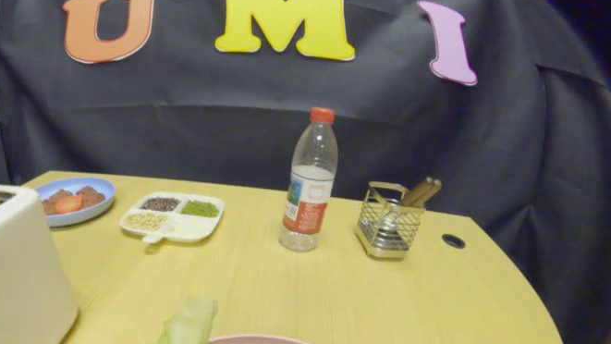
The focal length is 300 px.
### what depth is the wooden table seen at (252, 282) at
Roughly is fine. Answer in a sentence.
That's 352 mm.

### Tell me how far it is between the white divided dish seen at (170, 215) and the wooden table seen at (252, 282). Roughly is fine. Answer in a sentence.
That's roughly 205 mm.

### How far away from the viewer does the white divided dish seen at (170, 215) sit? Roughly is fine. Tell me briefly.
452 mm, roughly.

